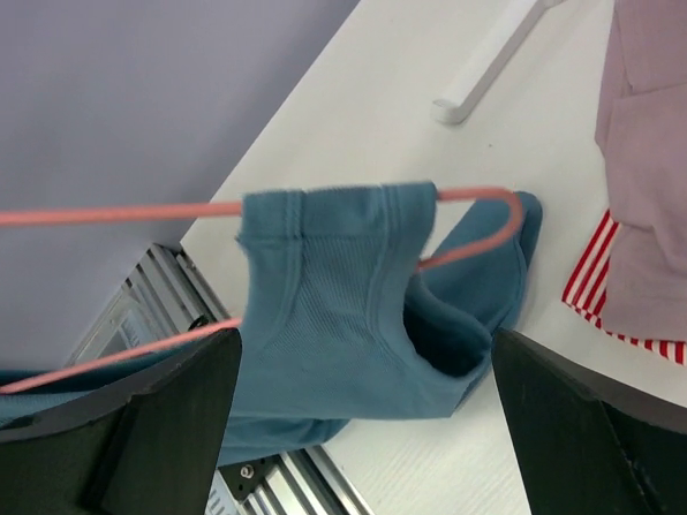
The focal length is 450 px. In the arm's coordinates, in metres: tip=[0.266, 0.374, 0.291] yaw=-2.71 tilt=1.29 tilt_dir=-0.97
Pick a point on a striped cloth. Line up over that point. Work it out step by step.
Striped cloth: pixel (584, 293)
Where the gripper would land: (531, 410)
Gap right in the picture: about 0.056 m
Gap up in the picture: about 0.089 m
Picture right, in the arm's axes = (cos(yaw), sin(yaw)) = (cos(-2.71), sin(-2.71)) = (-0.908, -0.418)
Picture up, in the arm's axes = (-sin(yaw), cos(yaw)) = (0.418, -0.908)
Move = gap right * picture right + gap up * picture up = 0.056 * (-0.908, -0.418) + 0.089 * (0.418, -0.908) = (-0.014, -0.104) m
Goal = tip + move = (0.266, 0.374) + (-0.014, -0.104) = (0.252, 0.270) m
Length of the move = sqrt((-0.014)^2 + (-0.104)^2) = 0.105 m
Lined up to begin with (within 0.02 m)? 0.105 >= 0.02, so no
